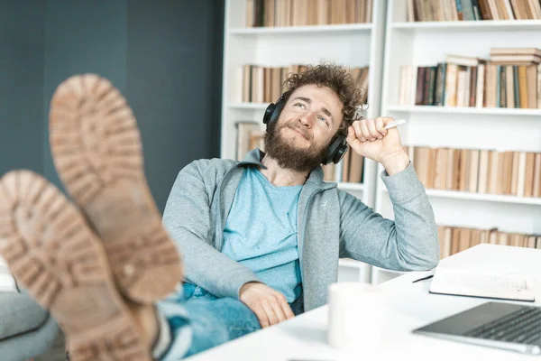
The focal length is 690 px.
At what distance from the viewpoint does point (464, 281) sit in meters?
1.58

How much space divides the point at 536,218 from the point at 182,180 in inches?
90.0

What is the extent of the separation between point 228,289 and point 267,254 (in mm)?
333

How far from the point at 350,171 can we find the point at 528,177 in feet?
2.94

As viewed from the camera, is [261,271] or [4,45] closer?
[261,271]

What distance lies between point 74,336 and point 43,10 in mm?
3071

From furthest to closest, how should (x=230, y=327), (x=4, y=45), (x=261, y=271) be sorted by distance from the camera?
(x=4, y=45) → (x=261, y=271) → (x=230, y=327)

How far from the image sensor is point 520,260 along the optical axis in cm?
199

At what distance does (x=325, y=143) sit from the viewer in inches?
83.0

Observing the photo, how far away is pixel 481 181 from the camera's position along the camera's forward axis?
3449mm

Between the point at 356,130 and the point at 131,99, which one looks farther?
the point at 131,99

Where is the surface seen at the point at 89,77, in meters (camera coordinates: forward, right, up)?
(0.78, -0.20, 0.12)

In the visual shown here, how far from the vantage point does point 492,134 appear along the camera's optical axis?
3594 millimetres

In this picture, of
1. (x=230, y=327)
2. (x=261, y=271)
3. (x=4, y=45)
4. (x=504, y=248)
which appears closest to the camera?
(x=230, y=327)

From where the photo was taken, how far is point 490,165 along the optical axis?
343cm

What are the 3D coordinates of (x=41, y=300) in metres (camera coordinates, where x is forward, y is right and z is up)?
(0.76, -0.25, -0.13)

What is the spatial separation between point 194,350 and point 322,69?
54.7 inches

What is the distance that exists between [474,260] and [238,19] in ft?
8.03

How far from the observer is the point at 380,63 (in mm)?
3627

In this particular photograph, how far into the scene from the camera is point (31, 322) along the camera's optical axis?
216 centimetres

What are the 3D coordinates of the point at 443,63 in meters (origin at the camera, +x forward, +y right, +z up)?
(3.46, 0.86, 0.58)

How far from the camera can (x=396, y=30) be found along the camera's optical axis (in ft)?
11.7

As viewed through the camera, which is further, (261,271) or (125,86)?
(125,86)
